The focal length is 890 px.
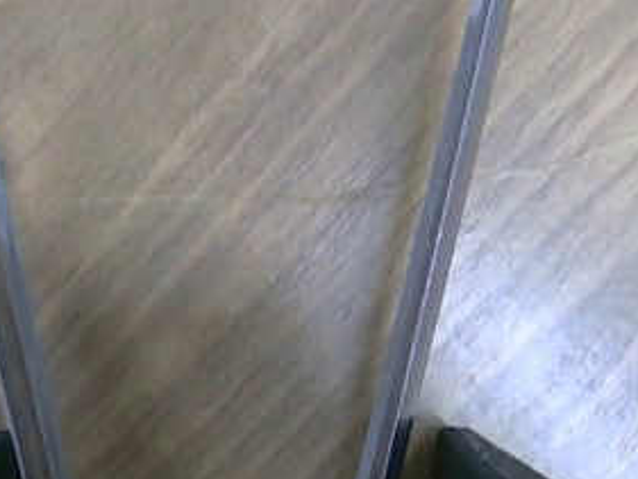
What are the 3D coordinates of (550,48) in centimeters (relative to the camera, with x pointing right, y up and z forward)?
(3.9, 3.2, 16.0)

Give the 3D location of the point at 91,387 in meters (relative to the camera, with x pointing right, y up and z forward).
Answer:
(-0.040, -0.026, 0.151)

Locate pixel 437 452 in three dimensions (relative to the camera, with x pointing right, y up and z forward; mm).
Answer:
(20, -36, 150)

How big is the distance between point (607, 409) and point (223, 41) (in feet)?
0.299

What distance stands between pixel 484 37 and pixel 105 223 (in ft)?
0.237

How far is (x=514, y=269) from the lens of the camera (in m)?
0.156

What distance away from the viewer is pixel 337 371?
153 mm

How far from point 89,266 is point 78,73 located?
3.4 cm

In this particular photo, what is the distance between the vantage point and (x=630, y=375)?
15.5 centimetres

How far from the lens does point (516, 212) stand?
157mm

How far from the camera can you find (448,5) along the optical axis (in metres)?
0.160

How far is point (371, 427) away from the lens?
0.500 feet

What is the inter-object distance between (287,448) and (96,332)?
0.128 ft

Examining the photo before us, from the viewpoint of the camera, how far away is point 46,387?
15.1 centimetres

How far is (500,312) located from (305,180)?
4.0 centimetres

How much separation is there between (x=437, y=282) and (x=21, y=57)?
0.270ft

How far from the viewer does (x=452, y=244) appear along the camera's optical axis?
15.6 centimetres

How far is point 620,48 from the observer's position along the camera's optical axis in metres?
0.160
